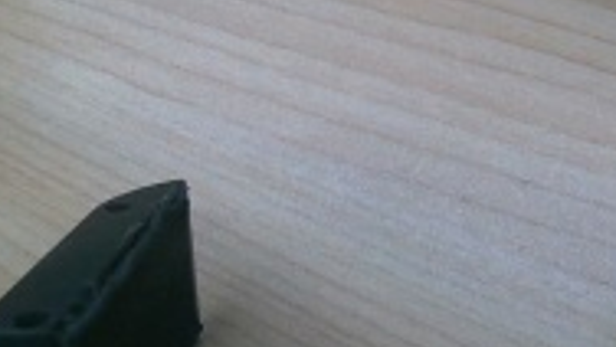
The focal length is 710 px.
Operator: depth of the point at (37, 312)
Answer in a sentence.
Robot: The depth of the point at (37, 312) is 6.3 cm.
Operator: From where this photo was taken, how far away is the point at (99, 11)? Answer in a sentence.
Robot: The distance between the lens and the point at (99, 11) is 13.9 cm.
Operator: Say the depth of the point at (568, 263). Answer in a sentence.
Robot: Seen from the camera, the point at (568, 263) lies at a depth of 10.5 cm.
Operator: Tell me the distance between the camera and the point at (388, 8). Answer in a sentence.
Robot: The photo places the point at (388, 8) at a depth of 13.3 cm.
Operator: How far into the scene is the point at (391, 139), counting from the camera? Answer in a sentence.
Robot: The point at (391, 139) lies at roughly 11.9 cm from the camera.
